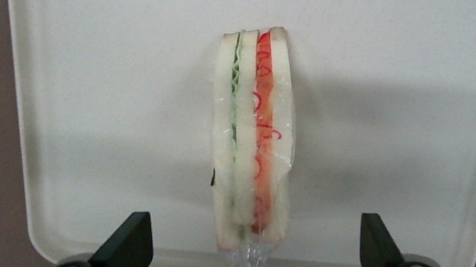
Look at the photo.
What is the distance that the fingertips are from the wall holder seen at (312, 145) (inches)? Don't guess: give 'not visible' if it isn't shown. not visible
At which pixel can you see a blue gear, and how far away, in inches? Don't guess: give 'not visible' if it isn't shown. not visible
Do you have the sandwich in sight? Yes
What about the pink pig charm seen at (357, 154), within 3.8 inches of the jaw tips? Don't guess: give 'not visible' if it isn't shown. not visible
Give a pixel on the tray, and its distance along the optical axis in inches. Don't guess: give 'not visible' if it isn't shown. (108, 63), 10.4 inches
